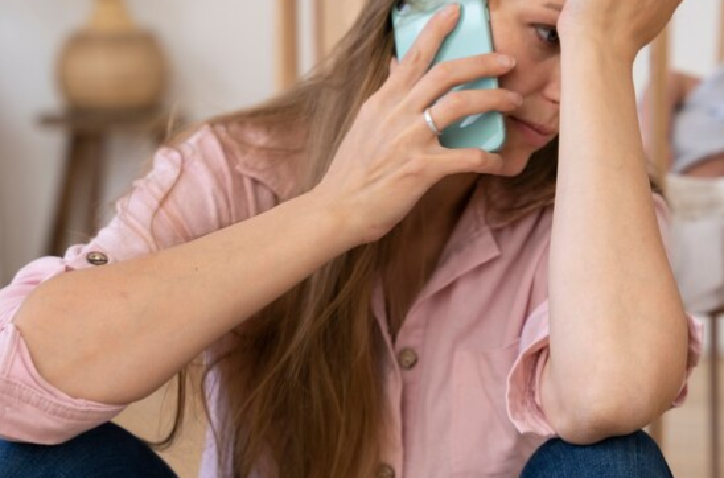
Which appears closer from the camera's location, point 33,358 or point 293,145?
point 33,358

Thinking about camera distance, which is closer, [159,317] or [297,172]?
[159,317]

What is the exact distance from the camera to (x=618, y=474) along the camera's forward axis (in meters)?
1.06

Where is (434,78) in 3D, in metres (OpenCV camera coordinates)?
(0.05, -0.12, 1.12)

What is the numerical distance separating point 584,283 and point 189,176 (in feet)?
1.16

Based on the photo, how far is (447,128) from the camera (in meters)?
1.17

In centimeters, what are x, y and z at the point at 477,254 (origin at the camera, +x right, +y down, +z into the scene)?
(10, 1, 129)

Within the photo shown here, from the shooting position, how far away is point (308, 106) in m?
1.31

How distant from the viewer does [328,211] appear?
110 centimetres

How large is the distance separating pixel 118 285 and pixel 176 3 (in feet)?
8.46

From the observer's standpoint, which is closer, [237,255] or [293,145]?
[237,255]

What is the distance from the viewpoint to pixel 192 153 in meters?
1.26

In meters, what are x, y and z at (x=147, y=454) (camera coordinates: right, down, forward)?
(-0.17, 0.17, 1.21)

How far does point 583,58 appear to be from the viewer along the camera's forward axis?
3.71ft

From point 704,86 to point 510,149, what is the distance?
976mm

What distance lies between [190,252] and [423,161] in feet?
0.61

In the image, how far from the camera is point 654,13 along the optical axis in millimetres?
1169

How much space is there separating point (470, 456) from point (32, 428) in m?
0.38

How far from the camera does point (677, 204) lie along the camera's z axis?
1.78 m

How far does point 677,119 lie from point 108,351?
1.24 metres

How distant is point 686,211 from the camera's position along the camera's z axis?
1.77 metres
